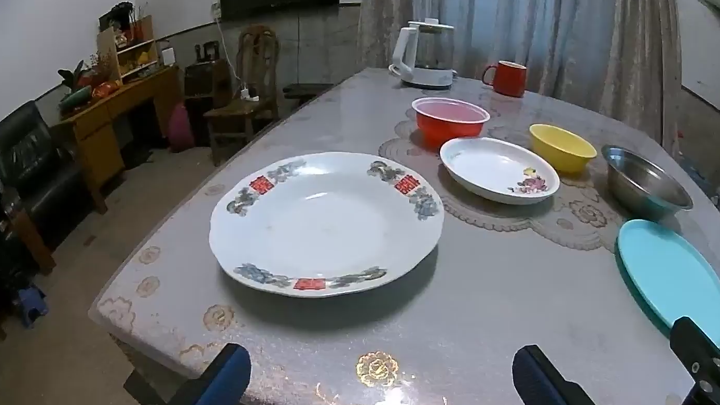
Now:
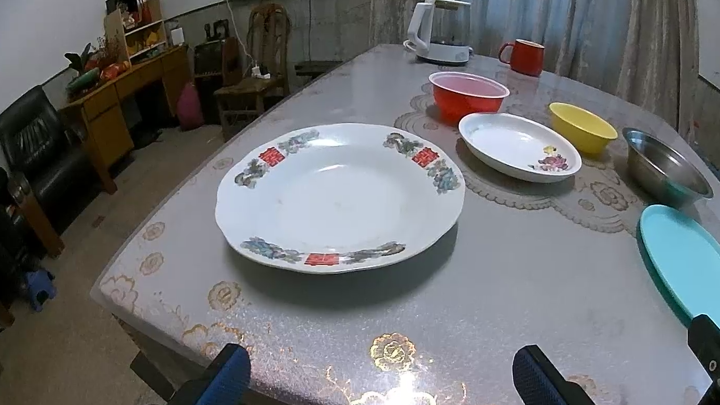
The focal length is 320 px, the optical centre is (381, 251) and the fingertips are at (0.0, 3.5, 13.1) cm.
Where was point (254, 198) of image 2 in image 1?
[246, 225]
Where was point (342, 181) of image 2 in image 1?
[328, 208]
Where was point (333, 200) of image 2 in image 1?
[320, 226]
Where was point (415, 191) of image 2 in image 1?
[397, 218]
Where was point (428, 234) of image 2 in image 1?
[409, 258]
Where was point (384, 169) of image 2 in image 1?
[368, 196]
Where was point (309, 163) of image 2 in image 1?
[297, 191]
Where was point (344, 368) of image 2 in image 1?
[333, 384]
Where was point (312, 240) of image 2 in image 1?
[301, 265]
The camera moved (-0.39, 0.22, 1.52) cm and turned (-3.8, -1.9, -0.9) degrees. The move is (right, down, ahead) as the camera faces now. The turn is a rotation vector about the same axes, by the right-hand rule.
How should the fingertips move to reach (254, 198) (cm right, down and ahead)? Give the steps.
Match in image 1: (246, 225)
Lens distortion: small
Without the rotation = (246, 225) rotated by (3.8, 1.9, 0.9) degrees = (258, 202)
Shift in x = 258 - 254 = 4 px, too small to triangulate
Depth ≈ 25.5 cm
Right of the camera ≈ -10.8 cm
Down from the camera ≈ -4.5 cm
Offset = (right, down, depth) - fingertips = (-10.8, -4.5, 25.5) - (0.0, 3.5, 13.1) = (-10.8, -8.0, 12.4) cm
Is that point where the fingertips would close? no
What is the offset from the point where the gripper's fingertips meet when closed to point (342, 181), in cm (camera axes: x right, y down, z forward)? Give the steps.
Match in image 1: (328, 208)
Lens distortion: small
Without the rotation = (328, 208) rotated by (3.8, 1.9, 0.9) degrees = (339, 186)
Shift in y = 186 - 181 = 5 px, too small to triangulate
Depth ≈ 29.9 cm
Right of the camera = (x - centre x) × depth / focal length = (342 - 381) × 29.9 / 320 = -3.6 cm
Down from the camera = (y - centre y) × depth / focal length = (181 - 251) × 29.9 / 320 = -6.5 cm
Offset = (right, down, depth) - fingertips = (-3.6, -6.5, 29.9) - (0.0, 3.5, 13.1) = (-3.6, -10.0, 16.8) cm
Is that point where the fingertips would close? no
